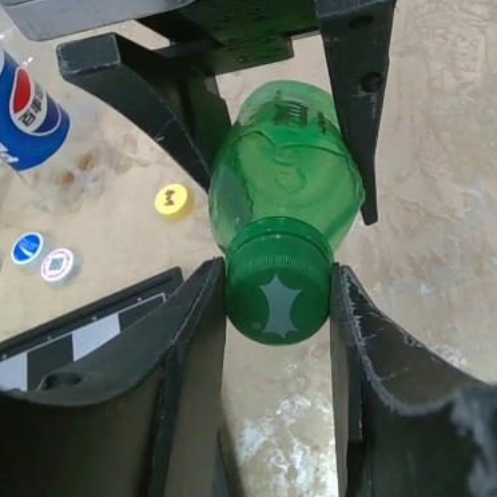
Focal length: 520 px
If x runs from the photo's left edge rightward, is the green bottle seen at x=287, y=189's x minus the yellow cap seen at x=174, y=202's x negative? no
A person faces the camera. To push the green bottle seen at x=287, y=189 toward the yellow cap seen at x=174, y=202, which way should they slide it, their left or right? right
Would the green bottle seen at x=287, y=189 need a longer hook than the yellow cap seen at x=174, y=202 to pull it in to the camera? no
